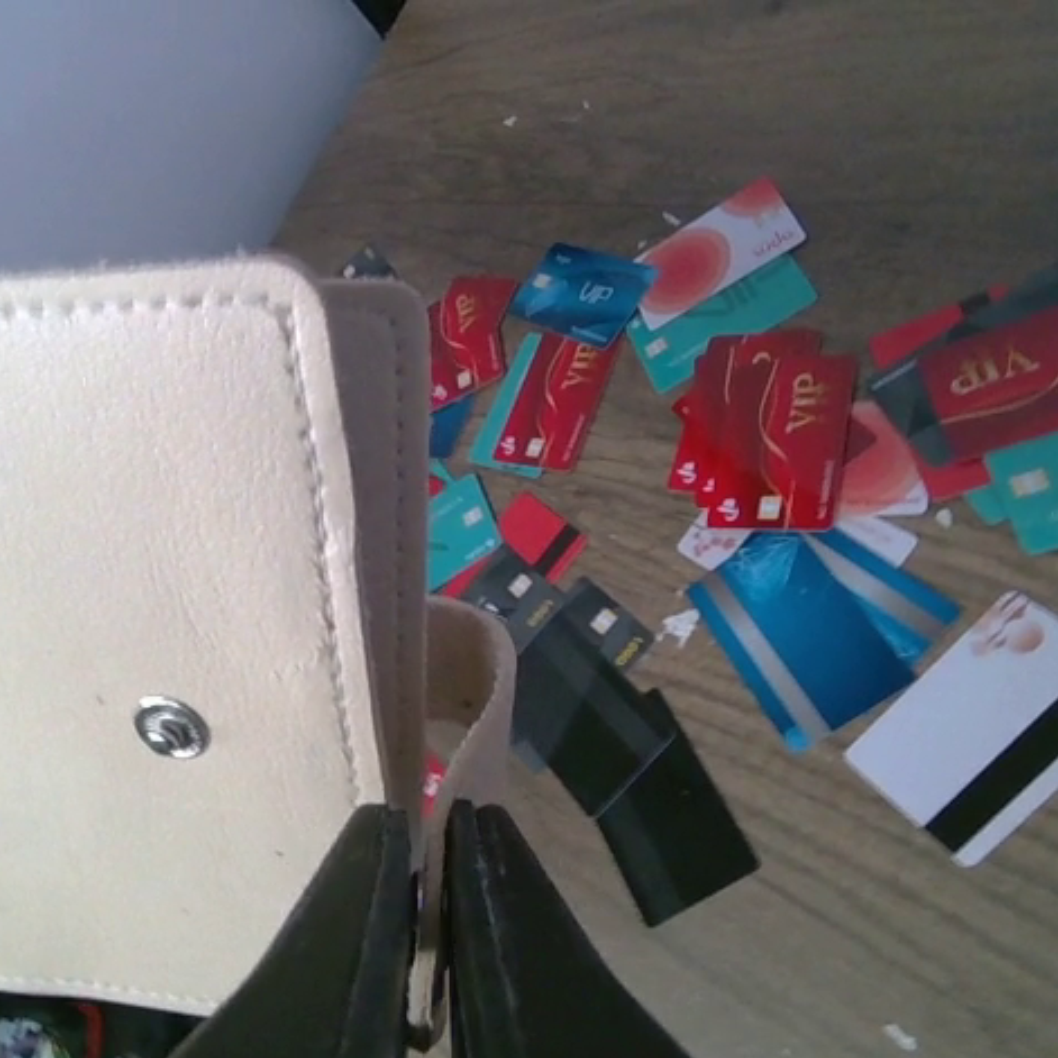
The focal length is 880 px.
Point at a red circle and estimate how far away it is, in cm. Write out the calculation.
Pixel: (692, 263)
Edges: (659, 269), (726, 269)
Size in the image = 726 - 659 = 67 px
Real size ≈ 3.6 cm
Distance from the camera = focal length * real size / size in the image = 880 * 3.6 / 67 = 47.3 cm
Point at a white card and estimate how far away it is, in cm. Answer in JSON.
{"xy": [1027, 697], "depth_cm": 30.0}
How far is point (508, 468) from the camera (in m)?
0.486
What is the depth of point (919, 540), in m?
0.342
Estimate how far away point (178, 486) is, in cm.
8.3
